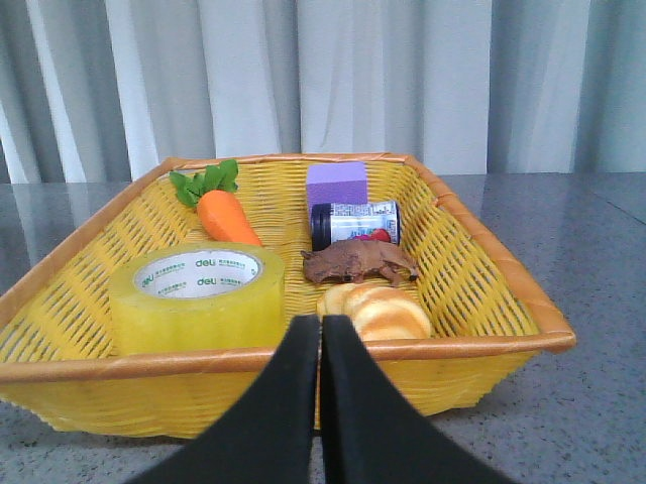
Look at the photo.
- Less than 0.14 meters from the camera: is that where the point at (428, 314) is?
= No.
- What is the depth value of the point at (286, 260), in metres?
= 0.450
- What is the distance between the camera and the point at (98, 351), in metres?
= 0.314
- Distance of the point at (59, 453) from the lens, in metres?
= 0.258
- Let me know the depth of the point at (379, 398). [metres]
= 0.078
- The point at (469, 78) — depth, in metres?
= 0.682
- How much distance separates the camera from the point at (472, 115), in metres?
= 0.704
